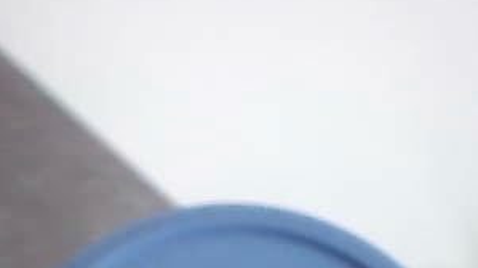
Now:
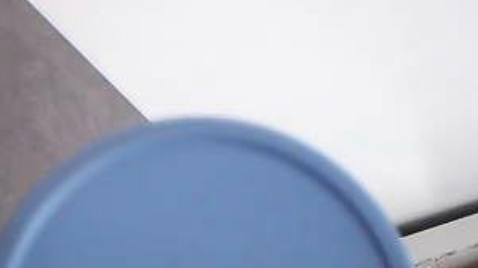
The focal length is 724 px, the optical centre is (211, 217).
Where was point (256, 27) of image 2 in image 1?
[289, 137]
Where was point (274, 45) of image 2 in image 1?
[306, 151]
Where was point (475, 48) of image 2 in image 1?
out of view
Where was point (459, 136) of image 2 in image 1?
out of view
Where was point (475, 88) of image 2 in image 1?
out of view
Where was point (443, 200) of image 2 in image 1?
out of view
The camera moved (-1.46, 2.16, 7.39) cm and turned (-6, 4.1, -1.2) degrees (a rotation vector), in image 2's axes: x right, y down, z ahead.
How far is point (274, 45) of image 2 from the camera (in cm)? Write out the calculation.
Same point in image 1: (306, 151)
Lens distortion: small
Corrected for the turn = (306, 151) rotated by (6, -4.1, 1.2) degrees = (257, 76)
Disparity in y = 76 - 45 = 31 px
Pixels from centre = 76 - 217 = -141 px
Depth = (focal length × move down - pixels from centre × move ahead) / disparity = (724 × 2.16 - (-141) × 7.39) / 31 = (1563.84 - (-1041.99)) / 31 = 2605.83 / 31 = 84.1 cm
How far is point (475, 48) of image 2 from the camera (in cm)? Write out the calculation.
Same point in image 1: out of view, so can't triangulate
Estimated depth ≈ 94.9 cm
